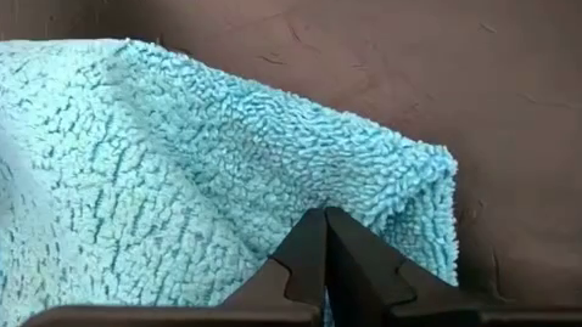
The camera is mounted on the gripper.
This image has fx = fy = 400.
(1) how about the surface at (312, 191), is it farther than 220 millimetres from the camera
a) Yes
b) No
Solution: b
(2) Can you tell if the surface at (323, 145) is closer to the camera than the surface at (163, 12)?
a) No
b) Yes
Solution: b
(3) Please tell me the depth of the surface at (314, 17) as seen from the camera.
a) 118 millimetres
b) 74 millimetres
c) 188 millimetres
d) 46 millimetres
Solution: a
